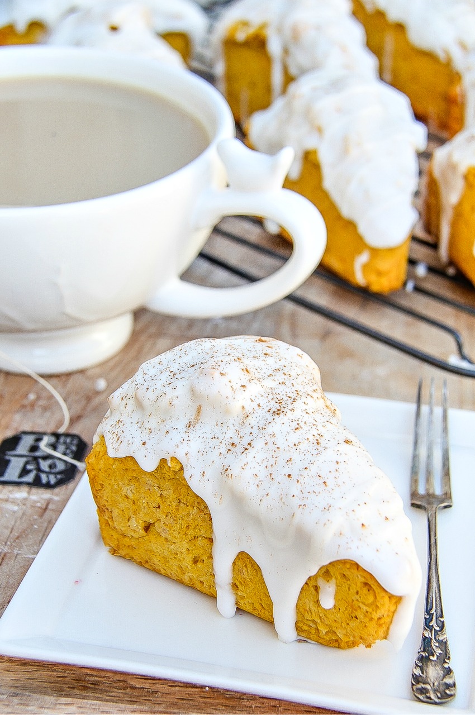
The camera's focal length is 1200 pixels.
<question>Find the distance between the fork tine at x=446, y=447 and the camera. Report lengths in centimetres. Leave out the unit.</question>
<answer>43.4</answer>
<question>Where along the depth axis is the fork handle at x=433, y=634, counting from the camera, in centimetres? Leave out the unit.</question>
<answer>36.4</answer>
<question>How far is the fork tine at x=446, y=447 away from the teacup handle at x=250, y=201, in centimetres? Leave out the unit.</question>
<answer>12.3</answer>
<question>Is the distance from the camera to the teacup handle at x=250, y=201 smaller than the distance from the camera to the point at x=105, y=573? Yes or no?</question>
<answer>No</answer>
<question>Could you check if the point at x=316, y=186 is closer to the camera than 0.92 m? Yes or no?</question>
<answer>Yes</answer>
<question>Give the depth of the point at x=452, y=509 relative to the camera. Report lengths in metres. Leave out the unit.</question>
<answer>0.413</answer>
